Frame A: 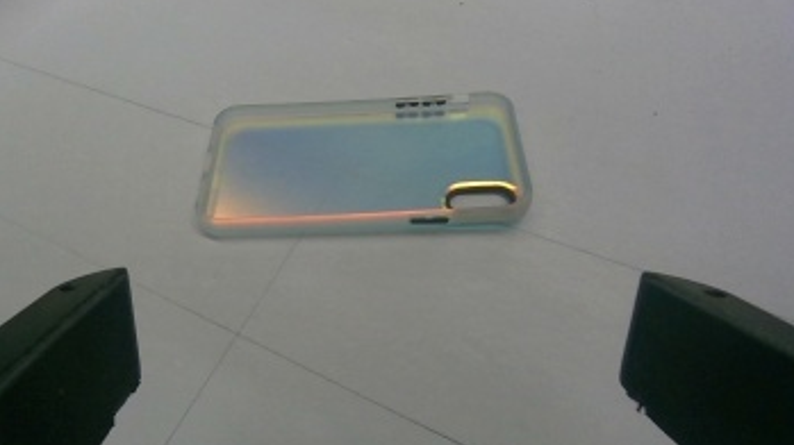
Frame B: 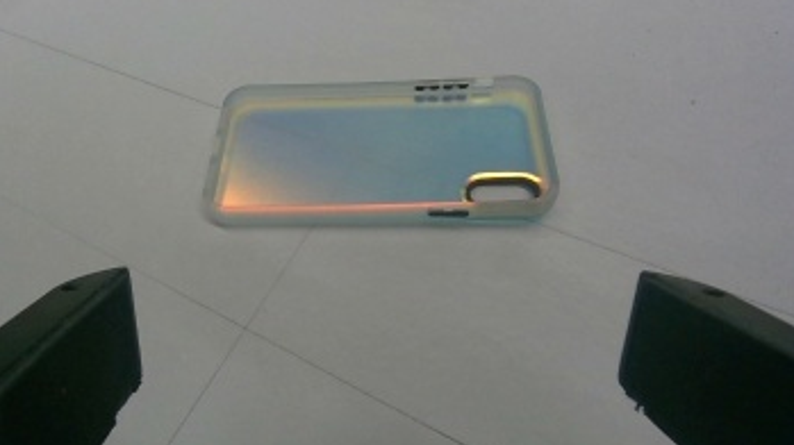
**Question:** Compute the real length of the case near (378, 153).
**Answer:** 15.6cm

